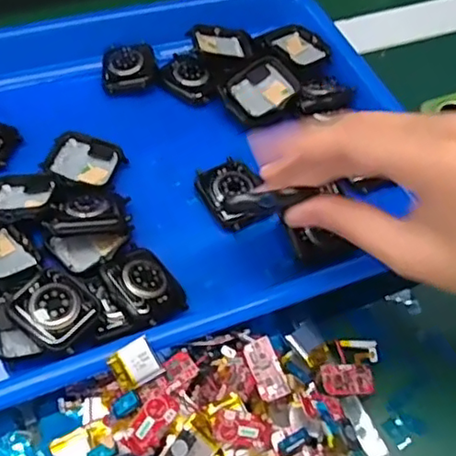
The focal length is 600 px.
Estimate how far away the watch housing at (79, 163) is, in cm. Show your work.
Edges: (55, 141), (126, 163)
True size ≈ 4.5 cm
Apparent size = √((126 − 55)² + (163 − 141)²) = 74 px
Distance from the camera = focal length × true size / apparent size = 600 × 4.5 / 74 = 36.5 cm
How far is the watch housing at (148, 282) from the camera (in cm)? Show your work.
Edges: (121, 253), (167, 320)
True size ≈ 4.3 cm
Apparent size = √((167 − 121)² + (320 − 253)²) = 81 px
Distance from the camera = focal length × true size / apparent size = 600 × 4.3 / 81 = 31.9 cm
